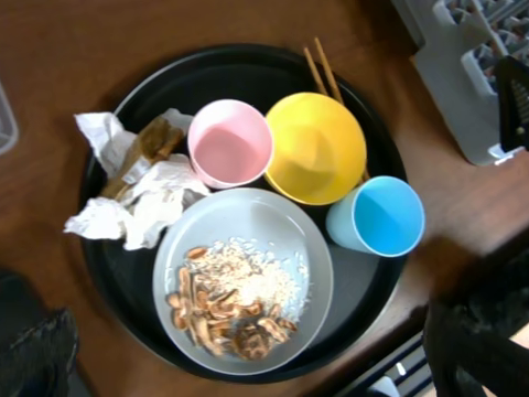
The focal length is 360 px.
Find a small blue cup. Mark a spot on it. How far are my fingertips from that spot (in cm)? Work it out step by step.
Where the fingertips would meet: pixel (249, 326), depth ≈ 9.5 cm
Small blue cup: pixel (375, 216), depth ≈ 39.9 cm
Forward = object depth − fingertip depth = 39.9 − 9.5 = 30.4 cm
Right of the fingertips ≈ 13.7 cm
Down from the fingertips ≈ -1.4 cm
Distance = √(forward² + right² + down²) = √(30.4² + 13.7² + (-1.4)²) = 33.4 cm
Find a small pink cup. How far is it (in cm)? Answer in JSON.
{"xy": [229, 143], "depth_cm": 37.2}
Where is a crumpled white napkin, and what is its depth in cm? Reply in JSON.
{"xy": [138, 204], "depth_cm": 32.5}
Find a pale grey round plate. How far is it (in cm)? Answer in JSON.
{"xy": [316, 289], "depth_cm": 39.2}
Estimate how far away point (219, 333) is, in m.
0.358
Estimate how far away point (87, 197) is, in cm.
34.5
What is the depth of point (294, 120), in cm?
40.6
